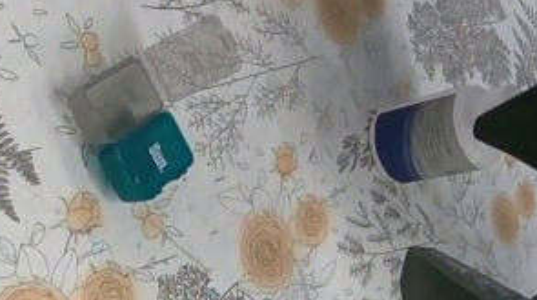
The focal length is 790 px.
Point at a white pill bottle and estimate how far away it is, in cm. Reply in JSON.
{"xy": [425, 146], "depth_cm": 46.0}
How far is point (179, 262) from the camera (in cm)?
37.8
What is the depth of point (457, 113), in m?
0.447
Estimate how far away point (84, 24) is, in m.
0.366
